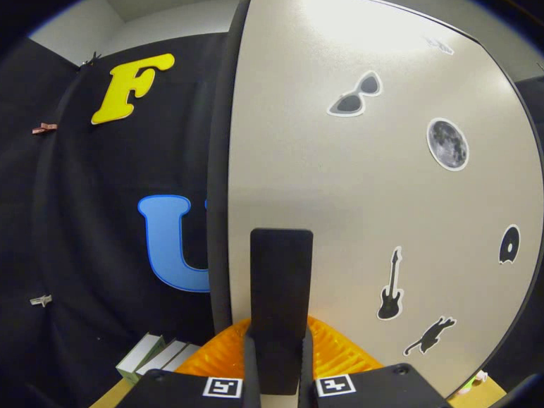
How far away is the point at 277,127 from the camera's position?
0.434 ft

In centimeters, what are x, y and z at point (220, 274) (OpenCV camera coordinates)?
(-3.2, 4.9, 13.3)

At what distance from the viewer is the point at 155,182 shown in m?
0.54

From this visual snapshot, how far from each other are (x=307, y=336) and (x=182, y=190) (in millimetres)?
519

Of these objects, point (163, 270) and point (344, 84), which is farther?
point (163, 270)

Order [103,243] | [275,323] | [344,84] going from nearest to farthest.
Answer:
[275,323] < [344,84] < [103,243]

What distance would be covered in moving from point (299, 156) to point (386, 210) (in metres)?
0.06

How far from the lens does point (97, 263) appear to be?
1.624ft

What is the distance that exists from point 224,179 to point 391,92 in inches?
5.20

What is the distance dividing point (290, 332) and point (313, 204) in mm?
81

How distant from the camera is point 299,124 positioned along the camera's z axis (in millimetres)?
131

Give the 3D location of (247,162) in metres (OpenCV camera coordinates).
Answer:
(-0.014, -0.028, 0.133)

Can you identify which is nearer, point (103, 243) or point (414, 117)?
point (414, 117)

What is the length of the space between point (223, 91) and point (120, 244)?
0.57 meters

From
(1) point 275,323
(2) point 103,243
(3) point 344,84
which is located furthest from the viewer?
(2) point 103,243

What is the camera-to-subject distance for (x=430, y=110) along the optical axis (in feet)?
0.41

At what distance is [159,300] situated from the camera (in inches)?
20.30

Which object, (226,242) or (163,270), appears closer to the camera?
(226,242)

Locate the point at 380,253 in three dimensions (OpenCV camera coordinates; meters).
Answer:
(0.067, 0.034, 0.128)

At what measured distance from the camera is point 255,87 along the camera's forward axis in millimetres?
134

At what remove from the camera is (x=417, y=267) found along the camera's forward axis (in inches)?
4.94

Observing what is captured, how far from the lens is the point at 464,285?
12.2cm
